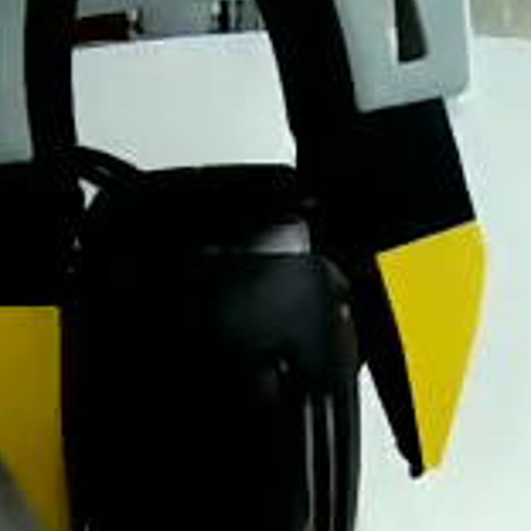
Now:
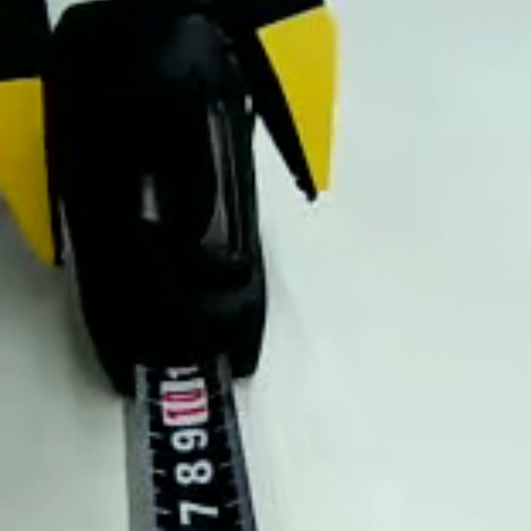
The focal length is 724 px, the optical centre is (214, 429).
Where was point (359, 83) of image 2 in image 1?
hidden
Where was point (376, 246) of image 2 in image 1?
[468, 486]
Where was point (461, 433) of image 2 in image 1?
out of view
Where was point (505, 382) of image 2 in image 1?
out of view
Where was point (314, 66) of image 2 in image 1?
[437, 290]
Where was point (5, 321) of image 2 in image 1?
out of view
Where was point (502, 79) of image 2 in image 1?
out of view
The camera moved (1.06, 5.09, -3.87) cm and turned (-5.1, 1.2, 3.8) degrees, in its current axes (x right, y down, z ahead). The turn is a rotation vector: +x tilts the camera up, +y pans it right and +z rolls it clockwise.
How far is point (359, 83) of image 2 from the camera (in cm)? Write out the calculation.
Same point in image 1: hidden, so can't triangulate
Depth by eye ≈ 28.7 cm
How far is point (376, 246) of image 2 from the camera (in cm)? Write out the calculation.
Same point in image 1: (468, 486)
Lens distortion: too large to triangulate
Depth by eye ≈ 21.4 cm
